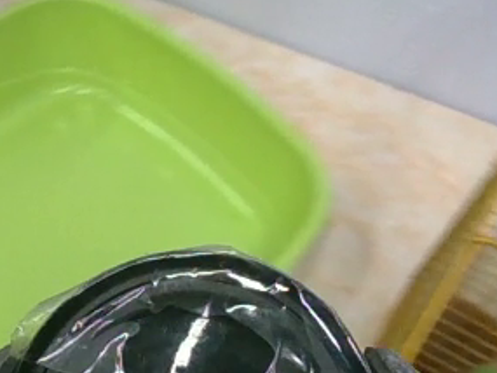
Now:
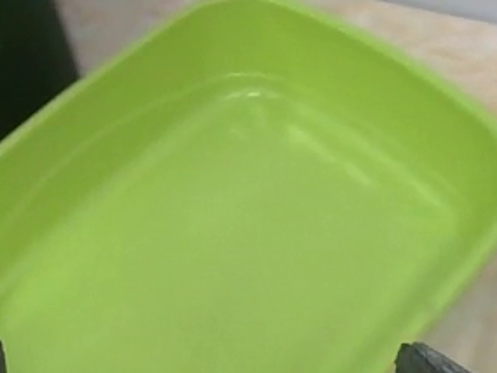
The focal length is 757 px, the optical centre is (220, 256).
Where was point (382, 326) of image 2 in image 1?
hidden
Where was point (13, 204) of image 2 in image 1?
out of view
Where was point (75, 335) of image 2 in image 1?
out of view
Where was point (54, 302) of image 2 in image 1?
out of view
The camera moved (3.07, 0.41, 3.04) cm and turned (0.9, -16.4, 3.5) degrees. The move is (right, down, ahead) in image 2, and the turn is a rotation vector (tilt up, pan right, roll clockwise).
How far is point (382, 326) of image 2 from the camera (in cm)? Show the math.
In image 1: hidden, so can't triangulate
Depth ≈ 46.9 cm
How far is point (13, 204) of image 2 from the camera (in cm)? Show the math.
In image 1: out of view, so can't triangulate
Depth ≈ 51.3 cm
